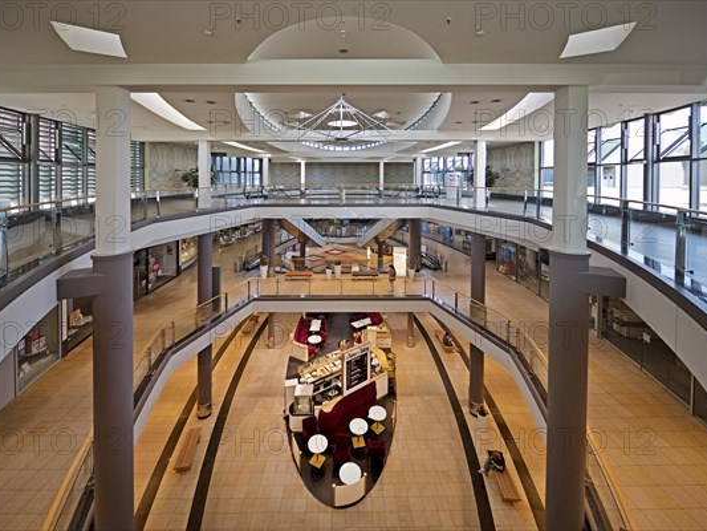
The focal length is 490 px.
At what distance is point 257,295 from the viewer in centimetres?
1366

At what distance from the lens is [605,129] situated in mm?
13775

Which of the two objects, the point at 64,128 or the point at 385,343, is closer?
the point at 64,128

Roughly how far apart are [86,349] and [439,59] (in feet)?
38.1

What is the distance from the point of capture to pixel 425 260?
75.2 feet

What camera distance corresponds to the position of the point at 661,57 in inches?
220

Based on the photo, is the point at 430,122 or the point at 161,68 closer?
the point at 161,68

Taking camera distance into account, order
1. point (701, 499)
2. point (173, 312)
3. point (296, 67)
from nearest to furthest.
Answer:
point (296, 67) < point (701, 499) < point (173, 312)

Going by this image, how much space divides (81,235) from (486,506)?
7801 millimetres

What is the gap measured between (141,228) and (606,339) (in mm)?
12270

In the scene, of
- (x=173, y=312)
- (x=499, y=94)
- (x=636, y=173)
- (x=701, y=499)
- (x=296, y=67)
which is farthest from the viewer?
(x=173, y=312)

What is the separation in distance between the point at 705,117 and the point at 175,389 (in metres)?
13.2

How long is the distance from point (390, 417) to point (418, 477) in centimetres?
248

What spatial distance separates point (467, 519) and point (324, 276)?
8.96 metres

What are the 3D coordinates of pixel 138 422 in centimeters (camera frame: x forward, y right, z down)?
(702, -309, 226)

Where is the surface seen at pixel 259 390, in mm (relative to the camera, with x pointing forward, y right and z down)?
(13346, -2563, 3402)

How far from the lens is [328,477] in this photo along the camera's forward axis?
9.65m

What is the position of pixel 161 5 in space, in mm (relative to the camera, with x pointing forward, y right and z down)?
(4409, -1736, -2338)

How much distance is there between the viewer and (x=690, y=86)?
6.13 m

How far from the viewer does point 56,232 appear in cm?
591

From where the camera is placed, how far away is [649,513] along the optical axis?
22.5ft

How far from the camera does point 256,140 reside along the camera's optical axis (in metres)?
14.5

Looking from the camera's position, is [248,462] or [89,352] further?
[89,352]
